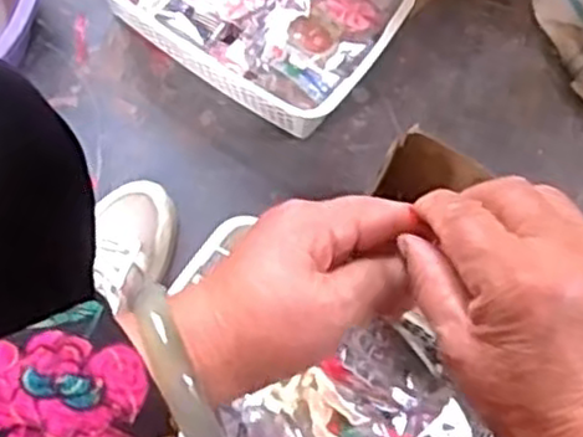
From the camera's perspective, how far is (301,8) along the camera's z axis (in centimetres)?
78.3

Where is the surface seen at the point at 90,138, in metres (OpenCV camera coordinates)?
(-0.206, -0.084, 0.841)

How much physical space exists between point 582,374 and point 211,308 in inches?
5.41

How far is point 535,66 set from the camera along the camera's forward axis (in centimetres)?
87.5

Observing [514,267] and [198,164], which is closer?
[514,267]

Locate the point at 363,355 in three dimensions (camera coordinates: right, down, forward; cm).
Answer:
(6.2, 11.4, 71.2)

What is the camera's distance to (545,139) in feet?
2.797

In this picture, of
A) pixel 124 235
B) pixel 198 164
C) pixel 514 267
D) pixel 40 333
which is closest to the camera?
pixel 514 267

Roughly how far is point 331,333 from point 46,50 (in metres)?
0.657

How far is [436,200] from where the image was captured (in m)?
0.342

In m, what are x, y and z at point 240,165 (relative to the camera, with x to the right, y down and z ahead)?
(-0.053, -0.057, 0.858)

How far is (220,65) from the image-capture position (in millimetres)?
773

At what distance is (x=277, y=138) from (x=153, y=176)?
0.440ft

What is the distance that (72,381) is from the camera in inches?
12.10

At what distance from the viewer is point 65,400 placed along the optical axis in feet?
0.997

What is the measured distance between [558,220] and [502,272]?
0.037 meters

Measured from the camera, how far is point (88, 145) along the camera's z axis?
83.7 cm

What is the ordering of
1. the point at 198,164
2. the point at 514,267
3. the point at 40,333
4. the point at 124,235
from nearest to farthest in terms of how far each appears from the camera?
1. the point at 514,267
2. the point at 40,333
3. the point at 124,235
4. the point at 198,164

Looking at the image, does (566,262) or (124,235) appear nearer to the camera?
(566,262)

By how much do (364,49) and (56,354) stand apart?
525 mm

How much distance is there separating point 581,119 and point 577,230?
0.596 meters

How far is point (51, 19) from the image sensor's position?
0.870 meters
